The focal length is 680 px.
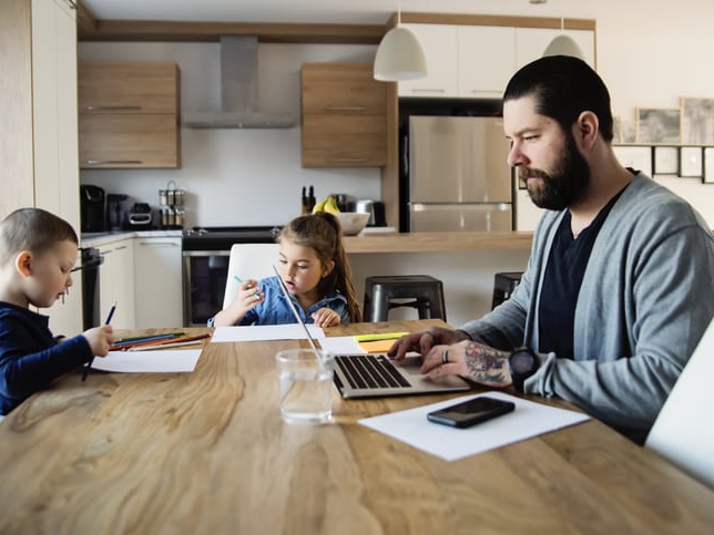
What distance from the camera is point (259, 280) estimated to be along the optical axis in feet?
7.39

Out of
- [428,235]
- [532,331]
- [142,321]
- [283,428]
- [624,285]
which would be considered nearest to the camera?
[283,428]

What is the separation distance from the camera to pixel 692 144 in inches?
251

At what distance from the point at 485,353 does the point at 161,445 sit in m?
0.55

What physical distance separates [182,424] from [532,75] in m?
0.96

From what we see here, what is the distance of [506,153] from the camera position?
17.6 ft

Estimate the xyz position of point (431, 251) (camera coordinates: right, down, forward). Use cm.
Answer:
(40, -8, 364)

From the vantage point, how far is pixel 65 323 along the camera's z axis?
3.14 metres

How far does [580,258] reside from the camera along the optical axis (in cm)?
142

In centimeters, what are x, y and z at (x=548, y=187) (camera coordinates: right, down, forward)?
(40, -17, 141)

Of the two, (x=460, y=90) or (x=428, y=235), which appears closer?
(x=428, y=235)

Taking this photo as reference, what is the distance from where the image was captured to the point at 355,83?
5403 millimetres

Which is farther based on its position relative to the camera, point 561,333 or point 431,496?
point 561,333

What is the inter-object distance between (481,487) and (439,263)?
121 inches

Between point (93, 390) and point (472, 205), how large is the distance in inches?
177

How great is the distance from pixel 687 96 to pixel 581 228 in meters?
5.75

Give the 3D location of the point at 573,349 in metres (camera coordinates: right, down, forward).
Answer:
(0.45, 0.17, 1.40)

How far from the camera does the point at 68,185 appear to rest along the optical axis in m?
3.29

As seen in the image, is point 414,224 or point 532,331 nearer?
point 532,331

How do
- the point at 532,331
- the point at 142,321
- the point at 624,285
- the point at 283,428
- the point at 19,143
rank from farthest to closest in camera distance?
the point at 142,321 > the point at 19,143 > the point at 532,331 > the point at 624,285 > the point at 283,428

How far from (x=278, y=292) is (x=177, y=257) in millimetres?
3054

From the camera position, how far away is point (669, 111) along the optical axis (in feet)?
20.7

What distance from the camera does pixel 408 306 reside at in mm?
3549
